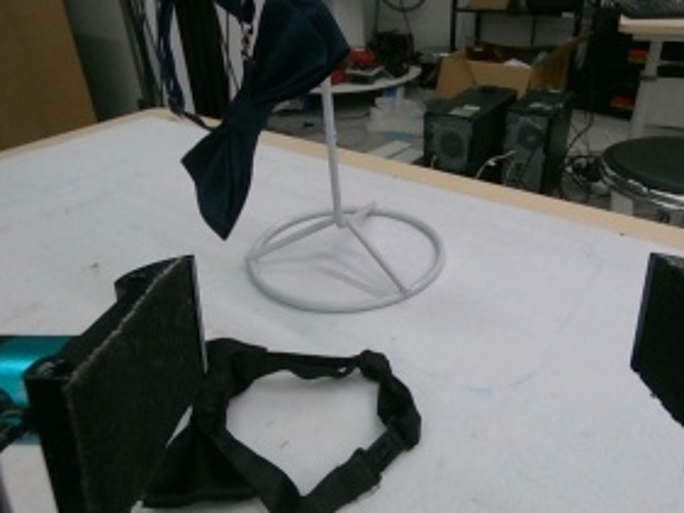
Of pixel (303, 399) and pixel (578, 178), the camera is closer to pixel (303, 399).
The segment joining pixel (578, 178) and pixel (517, 329) has a length of 189.7 cm.
In this photo, of pixel (490, 327) and pixel (512, 446), the more distant one is pixel (490, 327).
The difference in camera distance, pixel (178, 188) minus pixel (517, 329), is 19.7 cm.
